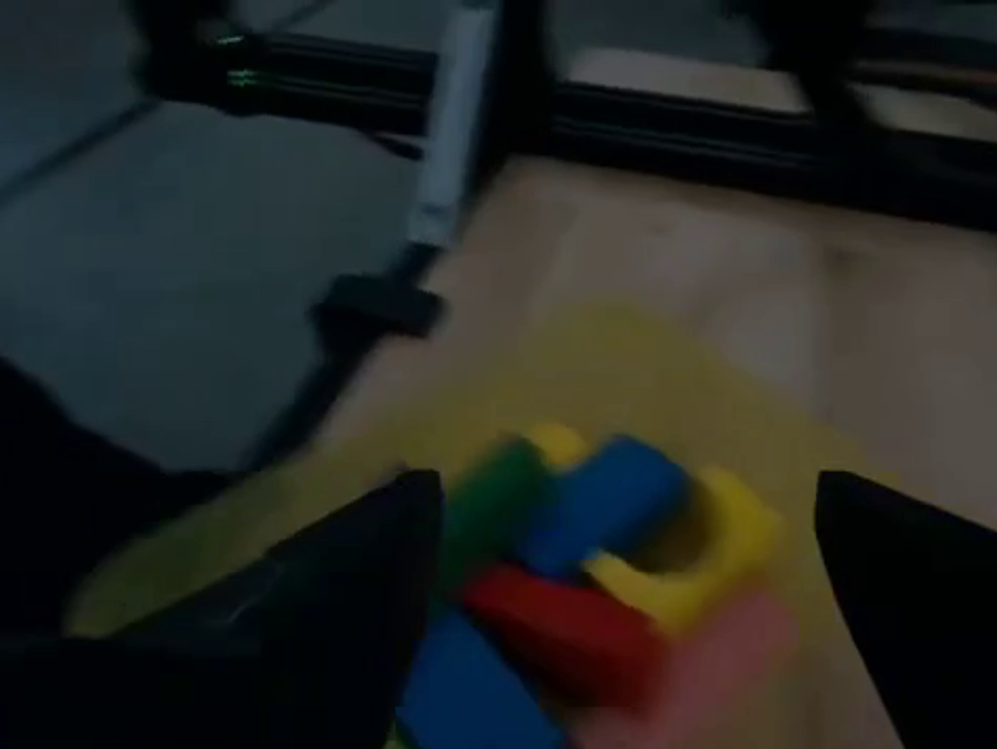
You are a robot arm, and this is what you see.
fingertips to the blue block seen at (621, 491) along approach axis: 9.8 centimeters.
